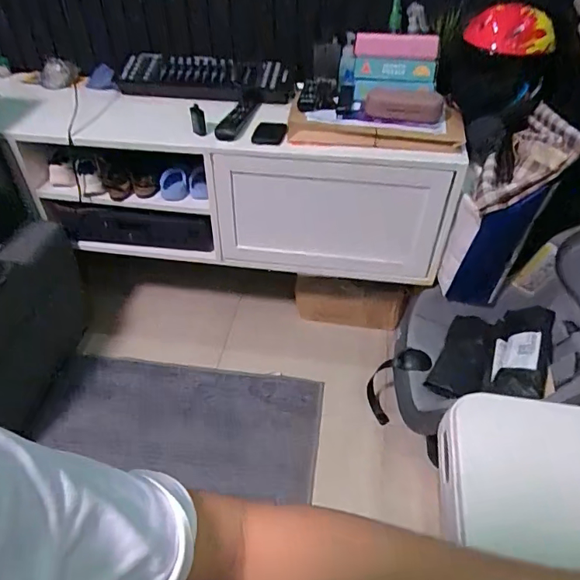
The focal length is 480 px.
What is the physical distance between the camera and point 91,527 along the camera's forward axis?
0.256m

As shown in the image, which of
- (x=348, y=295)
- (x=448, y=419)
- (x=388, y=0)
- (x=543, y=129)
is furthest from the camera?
(x=348, y=295)

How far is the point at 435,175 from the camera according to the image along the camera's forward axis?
1.065 m

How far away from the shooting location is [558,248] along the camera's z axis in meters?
1.171

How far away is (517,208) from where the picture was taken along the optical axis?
3.405 feet

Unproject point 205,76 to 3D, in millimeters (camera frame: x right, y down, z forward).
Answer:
(-221, -554, 1273)

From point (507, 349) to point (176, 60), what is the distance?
43.40 inches

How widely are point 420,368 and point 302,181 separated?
1.793 feet

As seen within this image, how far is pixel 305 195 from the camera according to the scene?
45.74 inches

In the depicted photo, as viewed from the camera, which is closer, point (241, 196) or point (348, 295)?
point (241, 196)

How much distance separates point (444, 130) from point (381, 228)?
255mm

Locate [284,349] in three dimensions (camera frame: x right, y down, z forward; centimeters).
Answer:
(-1.8, 19.1, 151.0)

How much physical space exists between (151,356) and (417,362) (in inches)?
30.95

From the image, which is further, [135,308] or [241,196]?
[135,308]

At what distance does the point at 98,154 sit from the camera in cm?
115.7

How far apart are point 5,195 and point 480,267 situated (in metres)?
1.205

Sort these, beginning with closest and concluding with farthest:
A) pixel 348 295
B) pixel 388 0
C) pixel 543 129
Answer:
1. pixel 543 129
2. pixel 388 0
3. pixel 348 295

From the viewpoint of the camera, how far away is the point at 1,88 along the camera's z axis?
1331 millimetres

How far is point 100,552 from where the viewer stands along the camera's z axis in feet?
0.851

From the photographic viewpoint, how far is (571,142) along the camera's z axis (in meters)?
0.990

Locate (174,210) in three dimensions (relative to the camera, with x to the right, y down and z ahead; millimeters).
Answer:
(-299, -203, 1238)

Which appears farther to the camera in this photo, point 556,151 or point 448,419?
point 556,151

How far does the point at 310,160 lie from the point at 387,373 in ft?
2.147
